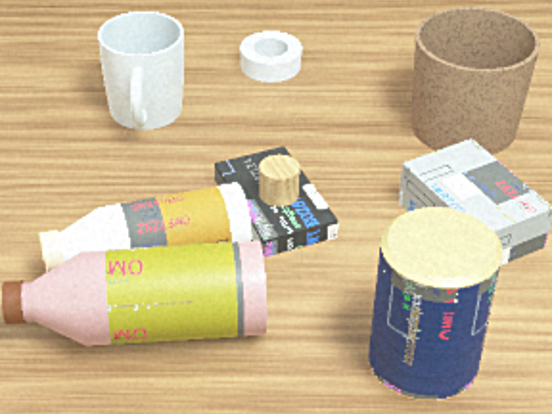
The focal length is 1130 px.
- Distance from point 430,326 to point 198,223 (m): 0.20 m
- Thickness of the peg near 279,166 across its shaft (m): 0.03 m
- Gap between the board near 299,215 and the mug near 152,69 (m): 0.07 m
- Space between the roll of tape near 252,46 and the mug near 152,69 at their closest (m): 0.07 m
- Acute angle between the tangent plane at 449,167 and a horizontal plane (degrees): 0 degrees
